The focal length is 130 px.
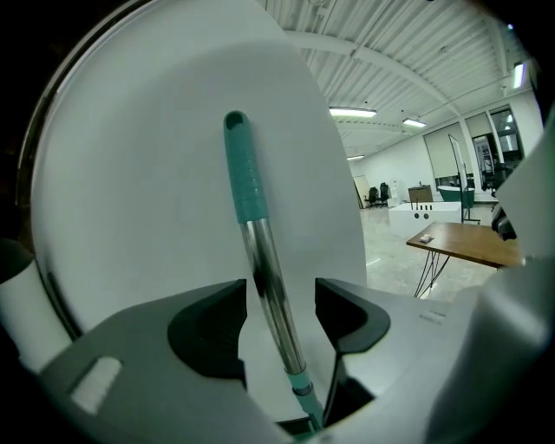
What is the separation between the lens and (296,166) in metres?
0.113

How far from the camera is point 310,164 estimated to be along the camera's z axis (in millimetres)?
115

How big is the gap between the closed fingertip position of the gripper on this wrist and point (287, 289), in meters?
0.016

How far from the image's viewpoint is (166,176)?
97 millimetres

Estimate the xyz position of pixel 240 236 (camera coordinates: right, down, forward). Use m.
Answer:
(-0.032, 0.015, 0.107)

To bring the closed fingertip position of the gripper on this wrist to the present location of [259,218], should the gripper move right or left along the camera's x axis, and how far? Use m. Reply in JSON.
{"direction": "left", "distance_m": 0.023}

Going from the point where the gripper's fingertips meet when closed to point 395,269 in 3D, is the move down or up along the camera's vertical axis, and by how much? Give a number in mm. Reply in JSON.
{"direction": "down", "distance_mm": 689}

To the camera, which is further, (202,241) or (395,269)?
(395,269)

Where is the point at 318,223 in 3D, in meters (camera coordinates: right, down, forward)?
(0.037, 0.004, 0.119)

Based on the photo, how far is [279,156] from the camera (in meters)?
0.111

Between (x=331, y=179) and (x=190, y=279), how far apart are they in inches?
6.58

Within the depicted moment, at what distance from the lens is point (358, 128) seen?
107.90 inches

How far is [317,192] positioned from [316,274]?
0.080 meters

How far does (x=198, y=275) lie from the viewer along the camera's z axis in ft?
0.348

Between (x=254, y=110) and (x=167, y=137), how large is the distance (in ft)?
0.299

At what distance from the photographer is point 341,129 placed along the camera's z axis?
269.6 centimetres

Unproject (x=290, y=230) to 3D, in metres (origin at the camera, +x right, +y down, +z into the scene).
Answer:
(0.010, 0.010, 0.115)

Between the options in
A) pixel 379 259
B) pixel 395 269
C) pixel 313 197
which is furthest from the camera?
pixel 379 259

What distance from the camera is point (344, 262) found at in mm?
126

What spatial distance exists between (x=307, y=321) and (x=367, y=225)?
434.7cm

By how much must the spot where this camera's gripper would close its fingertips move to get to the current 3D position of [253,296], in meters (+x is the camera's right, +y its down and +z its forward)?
(-0.034, 0.026, 0.012)

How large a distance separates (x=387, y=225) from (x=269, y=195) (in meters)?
4.323

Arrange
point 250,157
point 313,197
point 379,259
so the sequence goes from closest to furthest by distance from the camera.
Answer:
point 250,157, point 313,197, point 379,259

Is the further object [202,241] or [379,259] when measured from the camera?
[379,259]

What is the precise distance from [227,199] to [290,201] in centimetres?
5.4

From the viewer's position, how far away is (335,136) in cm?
11.7
